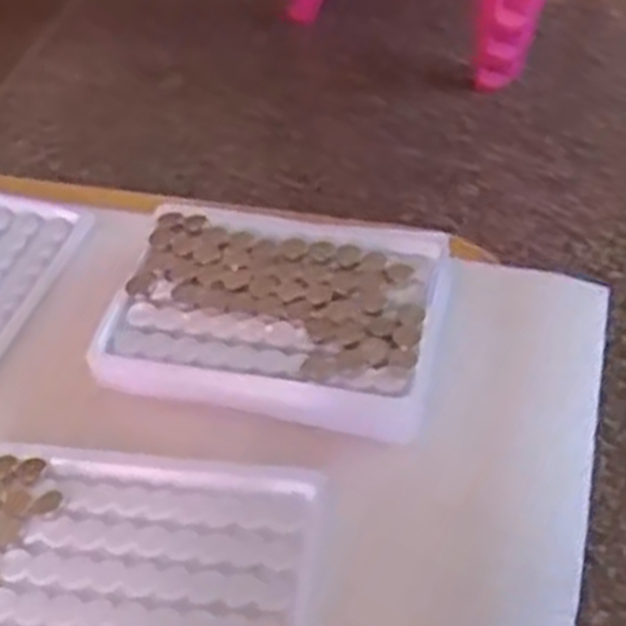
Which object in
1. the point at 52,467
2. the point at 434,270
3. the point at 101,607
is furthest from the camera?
the point at 434,270

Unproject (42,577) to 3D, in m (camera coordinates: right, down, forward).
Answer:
(-0.094, 0.092, 0.368)

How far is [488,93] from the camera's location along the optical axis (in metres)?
1.846

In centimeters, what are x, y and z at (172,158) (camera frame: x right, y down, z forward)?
(-22.0, -24.0, 166.7)

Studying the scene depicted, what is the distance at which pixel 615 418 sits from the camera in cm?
132.7

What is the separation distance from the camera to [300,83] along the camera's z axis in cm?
179.4

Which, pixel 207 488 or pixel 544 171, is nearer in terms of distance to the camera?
pixel 207 488

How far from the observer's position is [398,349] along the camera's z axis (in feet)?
1.336

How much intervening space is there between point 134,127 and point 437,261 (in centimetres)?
134.1

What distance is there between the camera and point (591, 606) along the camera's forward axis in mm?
1145

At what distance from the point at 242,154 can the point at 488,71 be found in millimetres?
475

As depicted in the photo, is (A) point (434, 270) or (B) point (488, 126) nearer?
(A) point (434, 270)

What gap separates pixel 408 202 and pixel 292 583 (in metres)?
1.284

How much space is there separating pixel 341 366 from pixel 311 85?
1.446 metres

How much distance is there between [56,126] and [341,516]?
1.474 m

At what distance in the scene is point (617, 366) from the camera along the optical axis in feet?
4.616

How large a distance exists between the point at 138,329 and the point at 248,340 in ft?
0.149

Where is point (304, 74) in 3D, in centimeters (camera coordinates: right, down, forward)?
(-1.4, -40.1, 180.5)

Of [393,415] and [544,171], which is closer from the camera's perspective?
[393,415]

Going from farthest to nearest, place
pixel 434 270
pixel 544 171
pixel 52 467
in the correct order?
pixel 544 171, pixel 434 270, pixel 52 467

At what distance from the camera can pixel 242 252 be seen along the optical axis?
0.448 meters

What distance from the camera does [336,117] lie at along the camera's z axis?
175.5cm

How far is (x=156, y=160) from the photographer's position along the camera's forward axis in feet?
5.471
